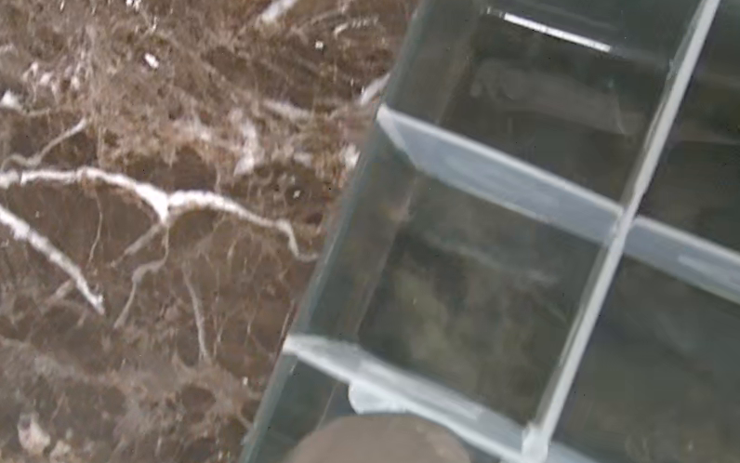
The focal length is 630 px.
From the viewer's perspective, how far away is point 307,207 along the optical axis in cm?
24.1

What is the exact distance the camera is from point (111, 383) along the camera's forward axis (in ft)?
0.819

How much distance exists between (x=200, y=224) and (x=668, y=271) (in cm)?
17.2

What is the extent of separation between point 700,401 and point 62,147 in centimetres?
26.2

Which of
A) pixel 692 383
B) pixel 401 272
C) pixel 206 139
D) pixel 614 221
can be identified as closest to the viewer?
pixel 614 221

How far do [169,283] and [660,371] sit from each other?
0.597ft

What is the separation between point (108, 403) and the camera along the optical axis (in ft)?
0.816

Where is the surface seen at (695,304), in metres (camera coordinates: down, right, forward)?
(0.022, 0.105, 0.199)

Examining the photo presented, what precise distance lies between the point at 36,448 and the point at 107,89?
0.463ft

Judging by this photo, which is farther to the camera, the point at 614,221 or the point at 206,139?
the point at 206,139

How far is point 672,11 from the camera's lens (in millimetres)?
187

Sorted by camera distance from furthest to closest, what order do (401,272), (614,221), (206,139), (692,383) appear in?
(206,139) > (401,272) > (692,383) > (614,221)

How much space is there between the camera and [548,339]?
0.209 meters

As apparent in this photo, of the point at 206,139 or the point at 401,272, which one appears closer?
the point at 401,272

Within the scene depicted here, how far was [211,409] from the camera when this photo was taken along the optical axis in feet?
0.779

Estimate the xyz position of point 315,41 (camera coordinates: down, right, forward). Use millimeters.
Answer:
(-69, -21, 251)

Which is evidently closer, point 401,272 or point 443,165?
point 443,165

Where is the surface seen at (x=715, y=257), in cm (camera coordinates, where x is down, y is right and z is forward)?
(0.6, 8.6, 15.3)

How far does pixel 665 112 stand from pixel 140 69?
0.675ft

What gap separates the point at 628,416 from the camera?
199 millimetres

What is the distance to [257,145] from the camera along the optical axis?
0.819 ft

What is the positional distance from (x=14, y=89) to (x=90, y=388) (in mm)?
129

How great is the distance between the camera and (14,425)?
0.258 m
